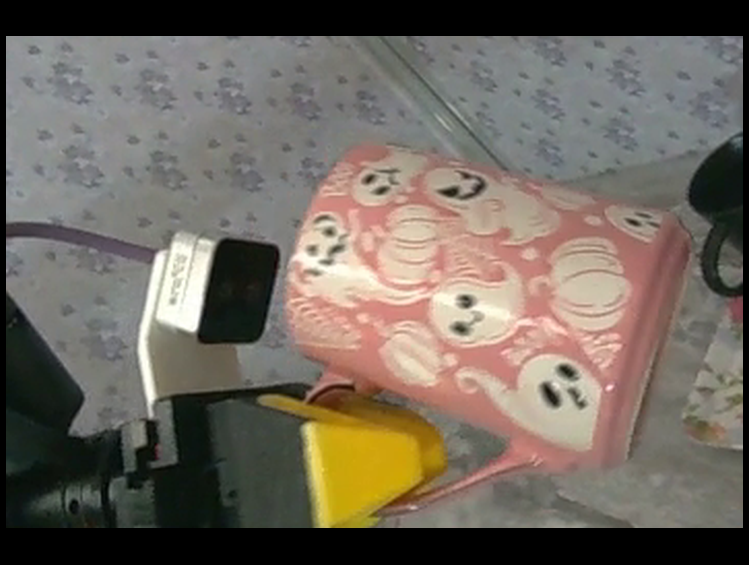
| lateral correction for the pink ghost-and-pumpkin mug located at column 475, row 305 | 3.2 cm right. |
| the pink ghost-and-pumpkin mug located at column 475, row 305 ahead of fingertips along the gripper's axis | 13.4 cm. |
